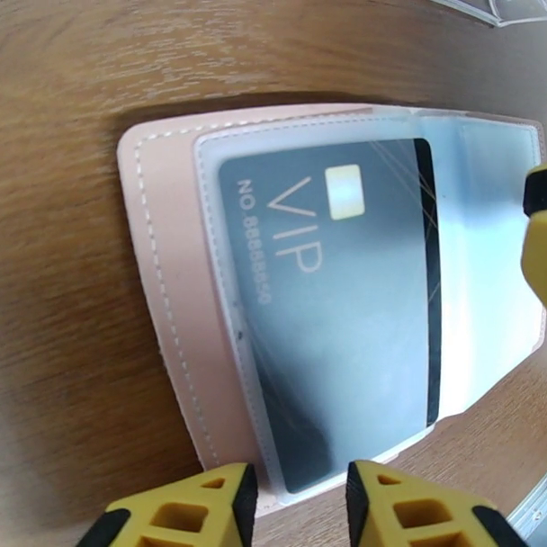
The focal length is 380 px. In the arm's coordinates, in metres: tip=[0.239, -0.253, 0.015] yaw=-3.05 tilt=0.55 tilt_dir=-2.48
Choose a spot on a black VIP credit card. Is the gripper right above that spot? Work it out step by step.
Black VIP credit card: pixel (340, 307)
Spot straight below the gripper: (309, 463)
Error right in the image ~ 0.007 m
Error up in the image ~ 0.043 m
Image right, in the arm's axes = (cos(yaw), sin(yaw)) = (cos(-3.05), sin(-3.05)) = (-0.996, -0.091)
Image up, in the arm's axes = (-sin(yaw), cos(yaw)) = (0.091, -0.996)
Move = error right * image right + error up * image up = 0.007 * (-0.996, -0.091) + 0.043 * (0.091, -0.996) = (-0.003, -0.043) m
Goal = tip + move = (0.239, -0.253) + (-0.003, -0.043) = (0.236, -0.296) m
Distance to move = sqrt((-0.003)**2 + (-0.043)**2) = 0.043 m
Lined up (within 0.02 m)? 0.043 >= 0.02, so no
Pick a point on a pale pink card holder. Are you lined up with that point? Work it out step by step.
Pale pink card holder: pixel (156, 271)
Spot straight below the gripper: (309, 463)
Error right in the image ~ -0.033 m
Error up in the image ~ 0.053 m
Image right, in the arm's axes = (cos(yaw), sin(yaw)) = (cos(-3.05), sin(-3.05)) = (-0.996, -0.091)
Image up, in the arm's axes = (-sin(yaw), cos(yaw)) = (0.091, -0.996)
Move = error right * image right + error up * image up = -0.033 * (-0.996, -0.091) + 0.053 * (0.091, -0.996) = (0.038, -0.050) m
Goal = tip + move = (0.239, -0.253) + (0.038, -0.050) = (0.277, -0.303) m
Distance to move = sqrt(0.038**2 + (-0.050)**2) = 0.063 m
Lined up (within 0.02 m)? 0.063 >= 0.02, so no
